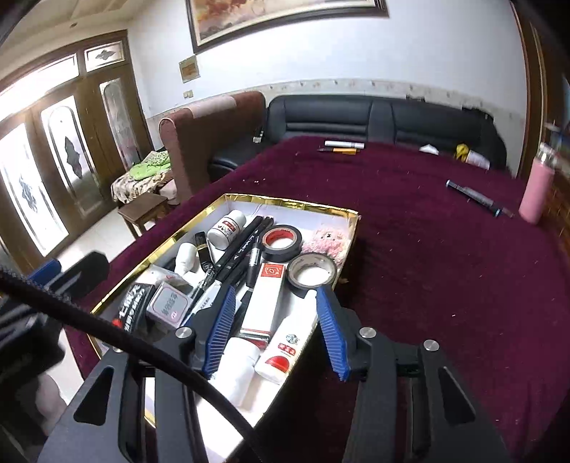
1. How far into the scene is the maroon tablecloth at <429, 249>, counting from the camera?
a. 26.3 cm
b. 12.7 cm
a
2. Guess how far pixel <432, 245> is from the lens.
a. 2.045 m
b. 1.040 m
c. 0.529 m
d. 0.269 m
d
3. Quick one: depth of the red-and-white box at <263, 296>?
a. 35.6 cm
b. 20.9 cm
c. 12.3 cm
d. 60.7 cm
b
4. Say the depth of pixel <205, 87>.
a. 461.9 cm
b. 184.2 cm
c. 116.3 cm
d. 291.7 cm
b
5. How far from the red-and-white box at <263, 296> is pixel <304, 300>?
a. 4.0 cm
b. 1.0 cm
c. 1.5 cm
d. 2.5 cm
a
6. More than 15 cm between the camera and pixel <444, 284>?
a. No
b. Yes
b
